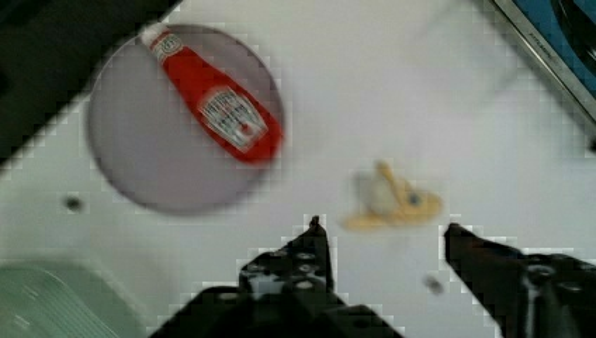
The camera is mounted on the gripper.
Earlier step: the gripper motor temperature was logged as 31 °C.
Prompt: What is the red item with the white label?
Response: It looks like a ketchup bottle.

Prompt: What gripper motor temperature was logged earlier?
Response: 31 °C

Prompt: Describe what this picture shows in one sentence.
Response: Dark gripper fingers are over a white surface with a red bottle on a round grayish-purple plate, a small pale yellow object, and part of a green rounded container.

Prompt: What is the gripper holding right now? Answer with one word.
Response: Nothing

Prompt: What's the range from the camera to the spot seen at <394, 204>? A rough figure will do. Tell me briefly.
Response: 0.58 meters from the camera.

